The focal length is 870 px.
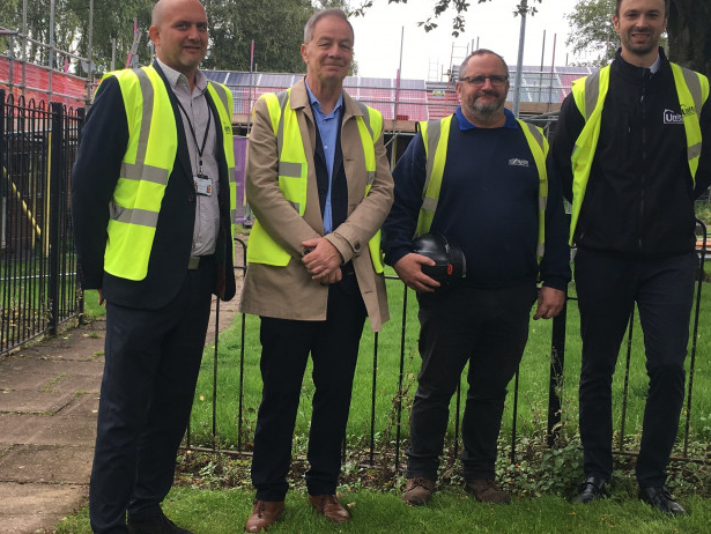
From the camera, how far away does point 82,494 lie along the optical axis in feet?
13.7

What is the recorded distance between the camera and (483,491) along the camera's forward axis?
4115 mm

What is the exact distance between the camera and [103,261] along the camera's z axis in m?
3.19

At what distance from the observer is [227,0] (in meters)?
37.5

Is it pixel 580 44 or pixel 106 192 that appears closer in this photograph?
pixel 106 192

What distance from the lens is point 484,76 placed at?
3819 mm

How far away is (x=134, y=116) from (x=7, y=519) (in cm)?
197

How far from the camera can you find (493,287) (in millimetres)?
3874

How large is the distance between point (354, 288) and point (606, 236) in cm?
116

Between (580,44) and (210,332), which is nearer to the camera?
(210,332)

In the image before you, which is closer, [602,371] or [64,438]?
[602,371]

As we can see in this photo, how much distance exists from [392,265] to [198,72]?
3.86 ft

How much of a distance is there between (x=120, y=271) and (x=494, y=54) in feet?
6.24

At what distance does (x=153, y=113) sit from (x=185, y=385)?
1.10 metres

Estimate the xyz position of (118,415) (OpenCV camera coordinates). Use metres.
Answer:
(-0.87, 0.55, 3.15)

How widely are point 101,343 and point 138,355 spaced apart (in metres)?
5.30

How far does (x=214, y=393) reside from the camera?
4.88m

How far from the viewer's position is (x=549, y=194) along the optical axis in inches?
159

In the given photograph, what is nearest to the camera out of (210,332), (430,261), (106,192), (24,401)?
(106,192)

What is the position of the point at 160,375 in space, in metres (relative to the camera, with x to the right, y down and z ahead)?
(-0.79, 0.44, 3.47)

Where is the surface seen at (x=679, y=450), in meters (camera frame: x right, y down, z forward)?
(1.75, 1.00, 4.93)

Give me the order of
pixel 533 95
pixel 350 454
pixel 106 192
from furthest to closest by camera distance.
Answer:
pixel 533 95
pixel 350 454
pixel 106 192

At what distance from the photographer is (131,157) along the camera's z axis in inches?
124
